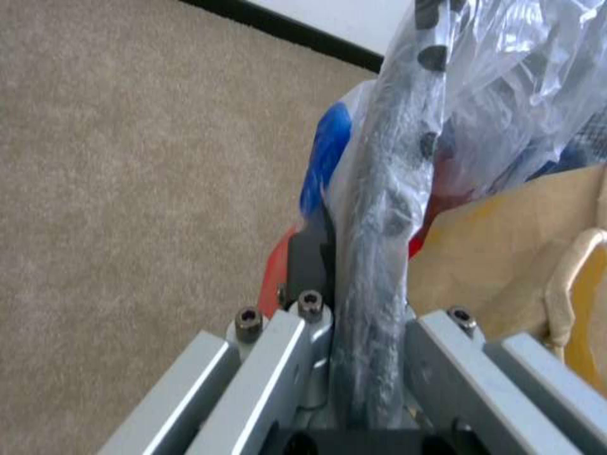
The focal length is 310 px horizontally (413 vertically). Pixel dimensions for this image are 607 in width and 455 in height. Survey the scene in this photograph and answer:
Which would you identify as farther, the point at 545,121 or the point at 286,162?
the point at 286,162

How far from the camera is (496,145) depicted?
6.56 inches

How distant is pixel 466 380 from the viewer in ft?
0.23

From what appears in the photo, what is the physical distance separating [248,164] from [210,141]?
0.08 m

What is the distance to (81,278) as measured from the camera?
1.420 ft

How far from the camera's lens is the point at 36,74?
522 millimetres

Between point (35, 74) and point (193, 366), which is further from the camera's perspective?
point (35, 74)

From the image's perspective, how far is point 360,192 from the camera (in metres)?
0.10

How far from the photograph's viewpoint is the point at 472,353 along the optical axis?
7.7 cm

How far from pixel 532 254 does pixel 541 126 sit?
0.05m

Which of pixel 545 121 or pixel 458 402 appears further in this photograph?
pixel 545 121

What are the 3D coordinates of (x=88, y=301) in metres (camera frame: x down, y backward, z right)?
(0.079, -0.425, -0.297)

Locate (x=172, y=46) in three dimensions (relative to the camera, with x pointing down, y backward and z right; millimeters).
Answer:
(-304, -696, -293)

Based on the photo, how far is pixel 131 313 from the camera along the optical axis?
44.3 centimetres

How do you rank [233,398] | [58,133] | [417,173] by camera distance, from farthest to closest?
[58,133]
[417,173]
[233,398]

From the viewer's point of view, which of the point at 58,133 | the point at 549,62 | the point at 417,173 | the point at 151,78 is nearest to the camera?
the point at 417,173

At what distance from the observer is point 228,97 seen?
2.322 feet

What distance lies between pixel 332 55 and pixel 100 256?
795 millimetres

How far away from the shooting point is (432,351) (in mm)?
83

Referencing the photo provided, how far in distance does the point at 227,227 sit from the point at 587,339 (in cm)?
51.0

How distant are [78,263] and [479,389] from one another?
1.695ft

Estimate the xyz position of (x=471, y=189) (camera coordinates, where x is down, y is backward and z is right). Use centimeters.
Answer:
(-1.6, -18.3, 10.0)

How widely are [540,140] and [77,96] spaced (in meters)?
0.66
